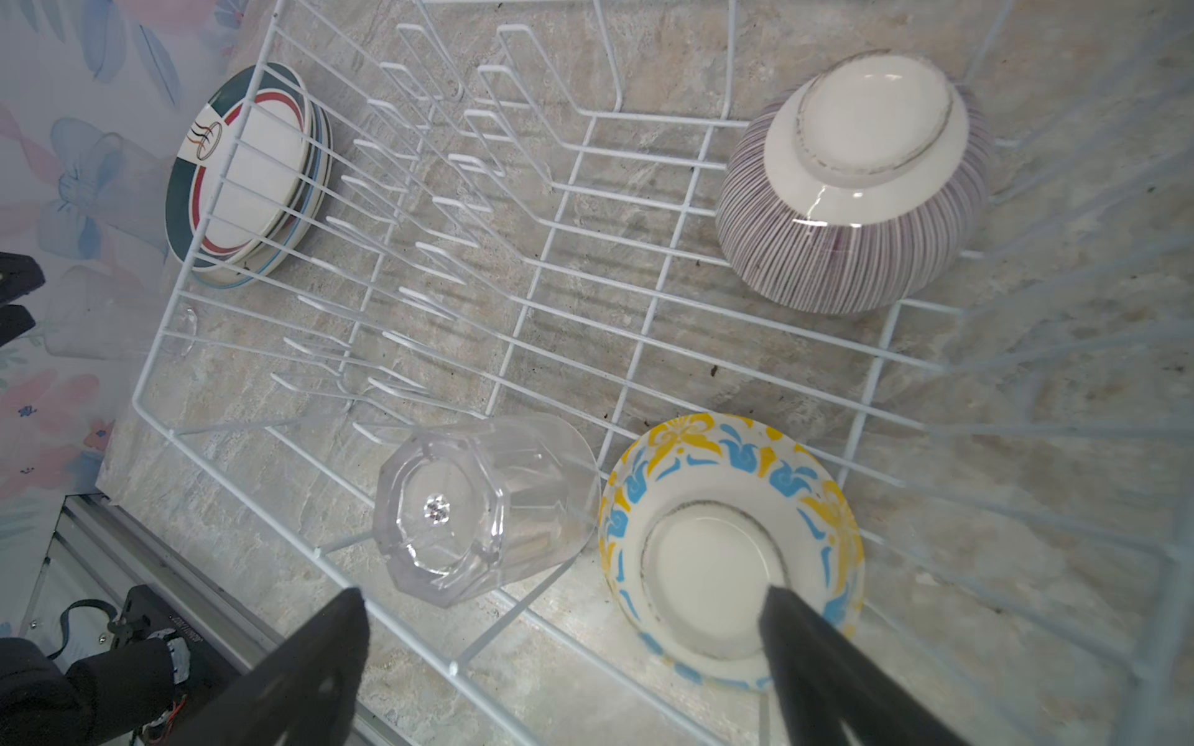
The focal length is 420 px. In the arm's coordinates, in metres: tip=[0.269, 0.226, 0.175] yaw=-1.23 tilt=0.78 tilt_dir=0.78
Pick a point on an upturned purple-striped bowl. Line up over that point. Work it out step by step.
Upturned purple-striped bowl: at (852, 193)
Where the gripper would land: (640, 550)
Gap right in the image: about 0.091 m
Gap up in the image: about 0.128 m
Image right, in the arm's axes = (cos(yaw), sin(yaw)) = (cos(-1.23), sin(-1.23)) = (0.334, -0.942)
Image up, in the arm's axes = (-sin(yaw), cos(yaw)) = (0.942, 0.334)
Move = gap right * image right + gap up * image up = 0.091 * (0.334, -0.942) + 0.128 * (0.942, 0.334) = (0.151, -0.043) m
Goal = tip + move = (0.269, 0.226) + (0.151, -0.043) = (0.420, 0.183) m
Length of the move = sqrt(0.151^2 + (-0.043)^2) = 0.157 m
Lined up to begin with (within 0.02 m)? 0.157 >= 0.02, so no
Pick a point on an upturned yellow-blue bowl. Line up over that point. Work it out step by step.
Upturned yellow-blue bowl: at (711, 549)
Where the gripper would land: (640, 550)
Gap right in the image: about 0.028 m
Gap up in the image: about 0.002 m
Image right, in the arm's axes = (cos(yaw), sin(yaw)) = (cos(-1.23), sin(-1.23)) = (0.334, -0.942)
Image up, in the arm's axes = (-sin(yaw), cos(yaw)) = (0.942, 0.334)
Move = gap right * image right + gap up * image up = 0.028 * (0.334, -0.942) + 0.002 * (0.942, 0.334) = (0.011, -0.026) m
Goal = tip + move = (0.269, 0.226) + (0.011, -0.026) = (0.280, 0.200) m
Length of the move = sqrt(0.011^2 + (-0.026)^2) = 0.028 m
Lined up to begin with (within 0.02 m)? 0.028 >= 0.02, so no
